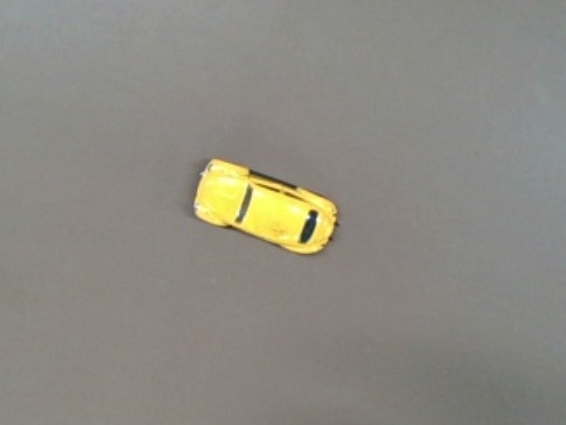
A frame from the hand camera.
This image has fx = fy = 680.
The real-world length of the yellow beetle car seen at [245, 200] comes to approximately 10.6cm.
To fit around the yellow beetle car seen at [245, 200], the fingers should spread 4.4cm.
